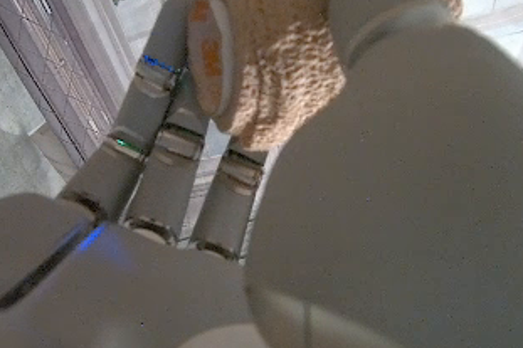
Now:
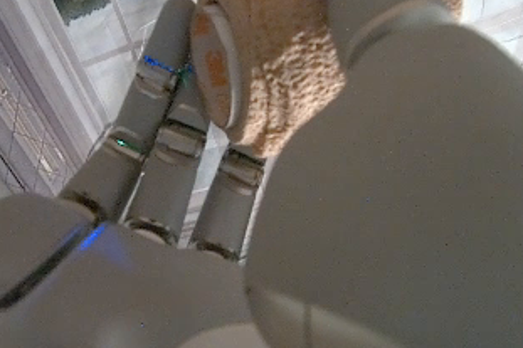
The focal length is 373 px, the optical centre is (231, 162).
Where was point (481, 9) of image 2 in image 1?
[492, 3]
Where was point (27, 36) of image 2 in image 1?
[82, 13]
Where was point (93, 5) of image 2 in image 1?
out of view
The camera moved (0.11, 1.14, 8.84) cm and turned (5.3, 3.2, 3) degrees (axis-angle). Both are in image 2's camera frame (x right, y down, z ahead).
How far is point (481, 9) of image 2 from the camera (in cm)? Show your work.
In image 1: (492, 3)
Lens distortion: small, but non-square pixels can throw off triangulation
Depth by eye ≈ 58.7 cm
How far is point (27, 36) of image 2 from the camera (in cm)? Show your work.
In image 1: (82, 13)
Lens distortion: small, but non-square pixels can throw off triangulation
Depth by eye ≈ 55.9 cm
